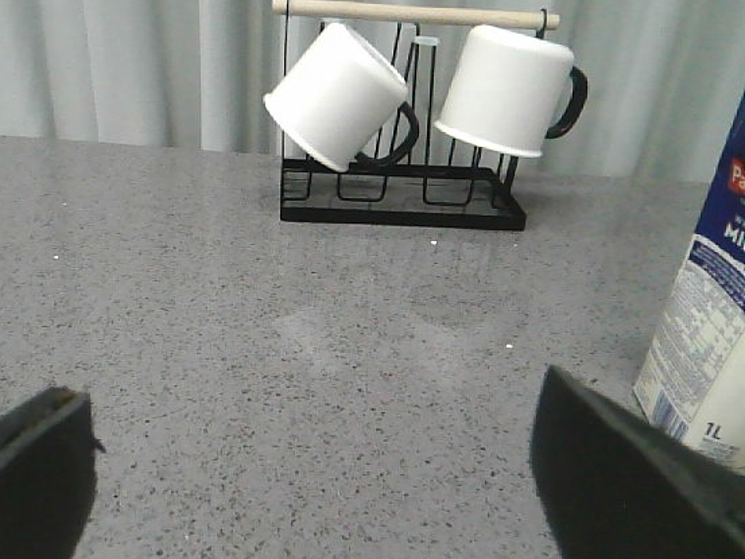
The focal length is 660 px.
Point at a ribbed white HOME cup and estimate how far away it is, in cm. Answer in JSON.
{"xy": [342, 90], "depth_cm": 51.0}
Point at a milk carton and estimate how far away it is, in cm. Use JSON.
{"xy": [689, 389], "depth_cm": 34.5}
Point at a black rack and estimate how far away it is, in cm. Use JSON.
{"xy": [426, 194], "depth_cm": 64.7}
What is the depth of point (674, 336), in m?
0.363
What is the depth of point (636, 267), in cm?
55.6
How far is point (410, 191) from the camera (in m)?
0.672
